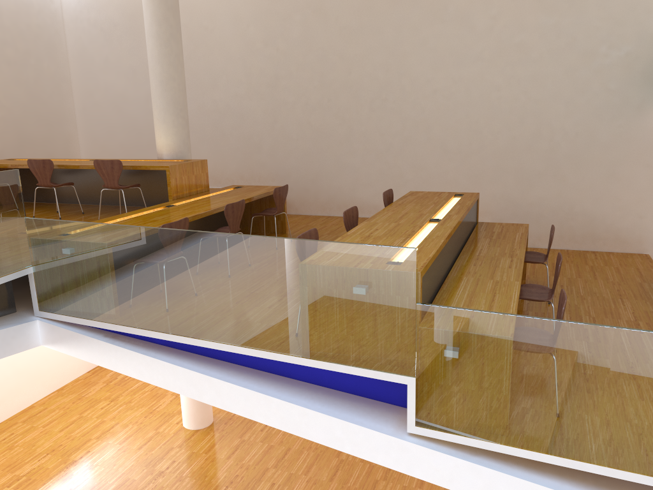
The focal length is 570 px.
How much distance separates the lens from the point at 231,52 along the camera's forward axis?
8314 mm

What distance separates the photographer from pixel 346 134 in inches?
314

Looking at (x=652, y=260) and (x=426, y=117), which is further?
(x=426, y=117)

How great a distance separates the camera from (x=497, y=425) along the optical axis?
3.13m

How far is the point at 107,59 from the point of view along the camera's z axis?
910 centimetres

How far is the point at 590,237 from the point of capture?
716 centimetres

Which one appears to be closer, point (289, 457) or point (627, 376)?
point (627, 376)

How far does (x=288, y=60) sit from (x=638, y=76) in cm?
446

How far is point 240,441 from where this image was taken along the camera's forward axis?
25.0 feet

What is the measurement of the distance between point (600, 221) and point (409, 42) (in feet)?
11.0

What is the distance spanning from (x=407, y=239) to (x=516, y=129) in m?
3.89

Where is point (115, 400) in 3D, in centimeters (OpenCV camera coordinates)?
(-341, 251, 913)

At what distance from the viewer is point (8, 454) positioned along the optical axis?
25.4 ft

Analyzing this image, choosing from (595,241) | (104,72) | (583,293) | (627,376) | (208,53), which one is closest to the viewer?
(627,376)

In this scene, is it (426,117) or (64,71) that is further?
(64,71)

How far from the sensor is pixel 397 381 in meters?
3.33

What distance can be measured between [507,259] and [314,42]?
15.3 feet

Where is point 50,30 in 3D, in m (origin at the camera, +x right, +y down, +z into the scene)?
(-4.40, -3.40, 8.99)

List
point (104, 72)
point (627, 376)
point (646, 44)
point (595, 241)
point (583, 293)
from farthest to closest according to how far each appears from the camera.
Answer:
point (104, 72)
point (595, 241)
point (646, 44)
point (583, 293)
point (627, 376)

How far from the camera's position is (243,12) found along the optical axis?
811 centimetres

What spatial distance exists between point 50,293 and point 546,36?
6.11m

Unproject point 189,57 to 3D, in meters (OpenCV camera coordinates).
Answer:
(-2.08, -2.85, 8.58)

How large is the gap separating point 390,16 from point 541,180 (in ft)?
9.47
